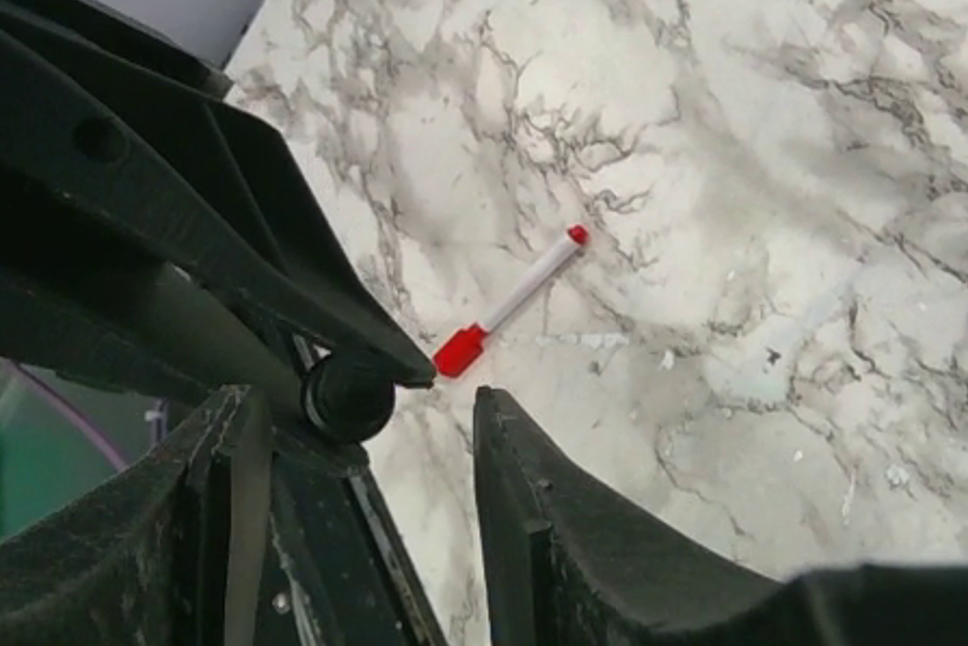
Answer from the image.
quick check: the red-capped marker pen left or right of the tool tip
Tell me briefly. Right, no doubt.
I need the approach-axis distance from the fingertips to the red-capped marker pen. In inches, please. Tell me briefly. Close to 7.7 inches.
